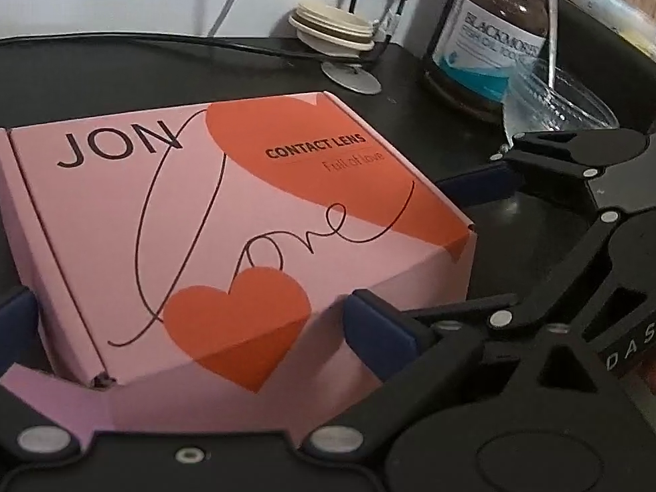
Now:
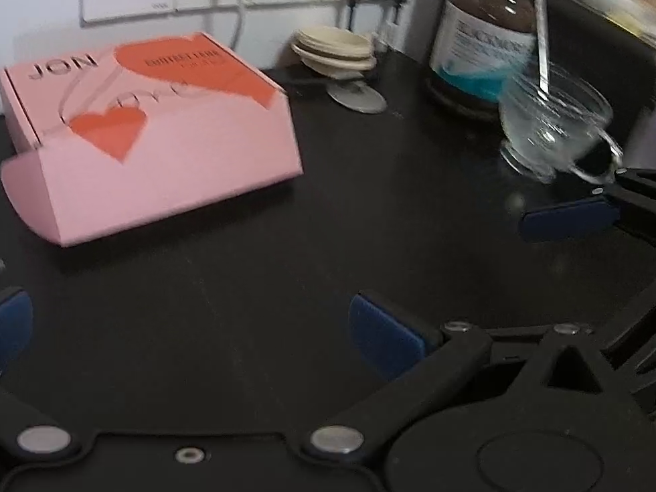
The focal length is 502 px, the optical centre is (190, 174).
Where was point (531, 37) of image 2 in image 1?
[542, 40]
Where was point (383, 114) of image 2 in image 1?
[377, 97]
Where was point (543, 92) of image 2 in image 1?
[549, 93]
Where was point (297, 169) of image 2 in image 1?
hidden
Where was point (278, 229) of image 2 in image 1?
hidden
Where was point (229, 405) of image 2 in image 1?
hidden
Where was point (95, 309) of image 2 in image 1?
hidden
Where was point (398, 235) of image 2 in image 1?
hidden
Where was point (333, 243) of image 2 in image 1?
hidden
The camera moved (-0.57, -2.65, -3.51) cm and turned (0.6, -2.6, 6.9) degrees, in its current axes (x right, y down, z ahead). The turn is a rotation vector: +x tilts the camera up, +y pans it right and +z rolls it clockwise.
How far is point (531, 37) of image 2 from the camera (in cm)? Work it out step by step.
Same point in image 1: (542, 40)
Lens distortion: too large to triangulate
Depth by eye ~ 38.7 cm
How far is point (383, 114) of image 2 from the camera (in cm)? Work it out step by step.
Same point in image 1: (377, 97)
Lens distortion: too large to triangulate
Depth by eye ~ 44.6 cm
